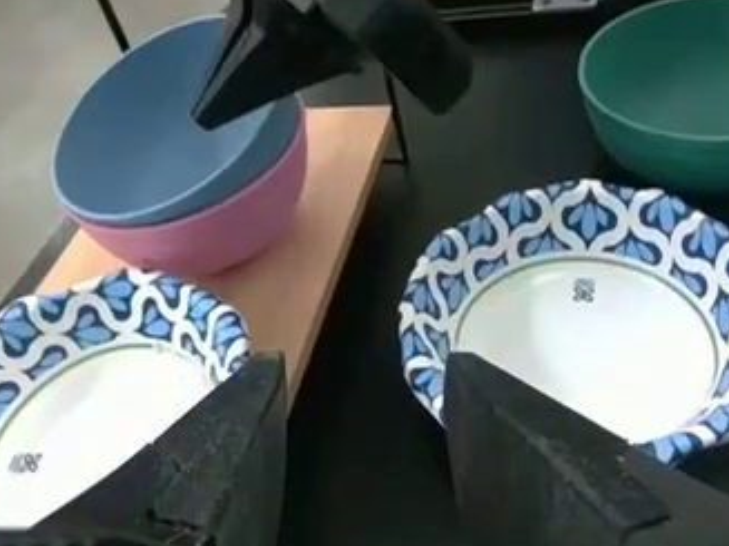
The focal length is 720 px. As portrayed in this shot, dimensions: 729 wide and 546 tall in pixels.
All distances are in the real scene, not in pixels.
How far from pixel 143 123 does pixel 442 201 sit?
0.204 metres

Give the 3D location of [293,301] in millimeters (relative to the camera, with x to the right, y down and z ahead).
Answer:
(-41, 16, 402)

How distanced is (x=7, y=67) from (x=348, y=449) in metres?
3.097

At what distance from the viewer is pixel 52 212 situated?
6.980 ft

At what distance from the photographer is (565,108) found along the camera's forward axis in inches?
21.17

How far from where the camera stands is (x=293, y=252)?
42.8cm

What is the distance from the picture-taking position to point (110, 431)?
365 millimetres

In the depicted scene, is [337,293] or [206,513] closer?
[206,513]

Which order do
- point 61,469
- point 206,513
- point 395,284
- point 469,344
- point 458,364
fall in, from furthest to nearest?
point 395,284 > point 469,344 > point 61,469 > point 458,364 > point 206,513

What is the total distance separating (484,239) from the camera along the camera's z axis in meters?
0.425

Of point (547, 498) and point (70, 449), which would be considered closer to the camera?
point (547, 498)

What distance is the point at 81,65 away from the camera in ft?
9.098

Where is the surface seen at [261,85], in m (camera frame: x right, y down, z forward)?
(-0.048, -0.087, 0.330)

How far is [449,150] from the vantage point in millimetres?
534

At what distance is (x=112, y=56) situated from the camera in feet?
9.053

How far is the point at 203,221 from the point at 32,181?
2183mm

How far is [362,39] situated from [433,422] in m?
0.212

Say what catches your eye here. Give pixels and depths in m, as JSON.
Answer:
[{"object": "wooden shelf", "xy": [339, 183], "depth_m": 0.463}]
